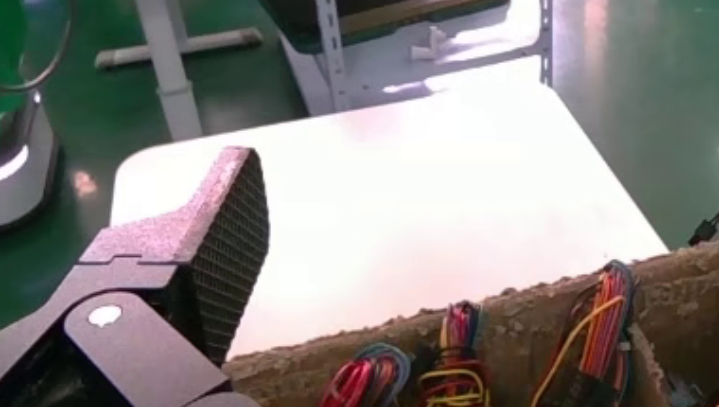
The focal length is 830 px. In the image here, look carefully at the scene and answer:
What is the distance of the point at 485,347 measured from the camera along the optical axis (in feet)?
1.531

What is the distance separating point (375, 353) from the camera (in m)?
0.468

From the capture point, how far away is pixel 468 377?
46.3cm

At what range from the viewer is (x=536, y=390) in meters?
0.465

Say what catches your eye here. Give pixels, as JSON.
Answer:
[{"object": "wire bundles", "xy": [581, 360]}]
